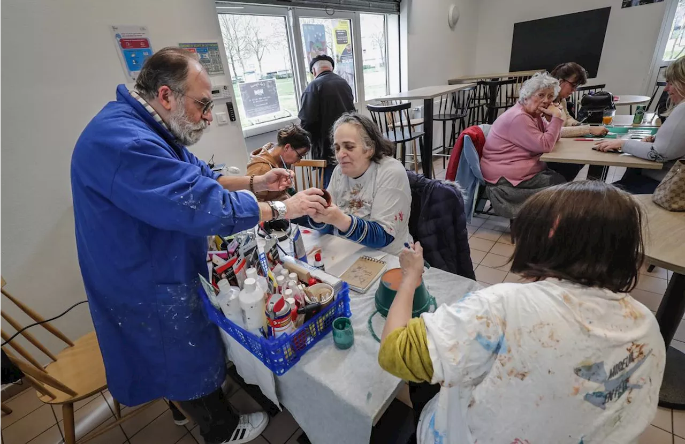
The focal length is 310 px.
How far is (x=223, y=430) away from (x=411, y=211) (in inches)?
52.8

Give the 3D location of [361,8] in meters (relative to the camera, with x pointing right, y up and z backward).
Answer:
(0.24, 2.73, -4.02)

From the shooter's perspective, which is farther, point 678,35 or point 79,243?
point 678,35

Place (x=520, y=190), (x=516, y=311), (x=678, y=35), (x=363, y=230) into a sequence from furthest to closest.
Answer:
(x=678, y=35)
(x=520, y=190)
(x=363, y=230)
(x=516, y=311)

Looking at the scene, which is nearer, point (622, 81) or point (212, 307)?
point (212, 307)

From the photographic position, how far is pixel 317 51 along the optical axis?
380cm

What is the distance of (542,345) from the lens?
0.57 metres

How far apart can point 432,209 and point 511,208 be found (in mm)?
1576

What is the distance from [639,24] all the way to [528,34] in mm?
1559

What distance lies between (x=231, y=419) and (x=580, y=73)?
395 cm

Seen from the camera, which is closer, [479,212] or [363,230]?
[363,230]

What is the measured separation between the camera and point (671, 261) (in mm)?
1163

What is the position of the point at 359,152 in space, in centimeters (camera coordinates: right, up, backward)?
(9, 35, -157)

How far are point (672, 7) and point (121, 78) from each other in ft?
23.2

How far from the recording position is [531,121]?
99.4 inches

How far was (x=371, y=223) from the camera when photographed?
56.9 inches

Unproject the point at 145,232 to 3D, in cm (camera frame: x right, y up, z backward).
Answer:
(-62, -3, -98)

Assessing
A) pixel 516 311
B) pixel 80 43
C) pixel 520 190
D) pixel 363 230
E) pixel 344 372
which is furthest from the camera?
pixel 520 190

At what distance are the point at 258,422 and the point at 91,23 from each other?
8.10 ft

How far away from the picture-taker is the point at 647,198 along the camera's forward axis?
1648mm

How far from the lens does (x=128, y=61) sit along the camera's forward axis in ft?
6.86

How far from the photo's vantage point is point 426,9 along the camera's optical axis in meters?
4.86

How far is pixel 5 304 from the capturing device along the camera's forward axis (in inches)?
68.9
